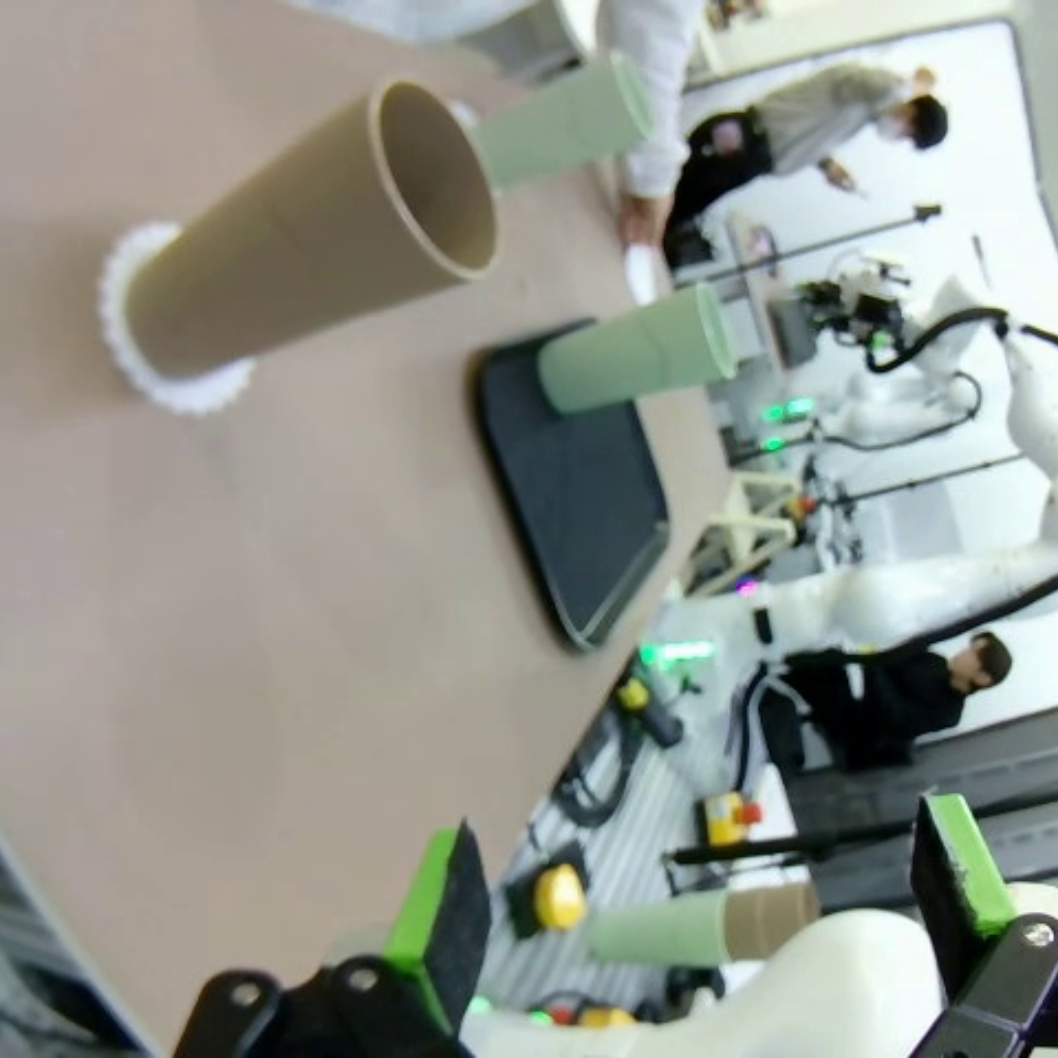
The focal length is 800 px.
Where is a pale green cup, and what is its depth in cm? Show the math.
Location: (666, 342)
Opposite edges: (624, 314), (644, 395)
Size in pixels = sqrt((644 - 624)^2 + (395 - 314)^2) = 83 px
Real size: about 7.2 cm
Distance from the camera = focal length * real size / size in pixels = 800 * 7.2 / 83 = 69.4 cm
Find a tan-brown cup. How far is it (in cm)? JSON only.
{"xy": [373, 214], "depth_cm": 24.6}
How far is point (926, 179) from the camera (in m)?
3.250
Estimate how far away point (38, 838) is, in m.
0.217
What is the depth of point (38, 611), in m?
0.242
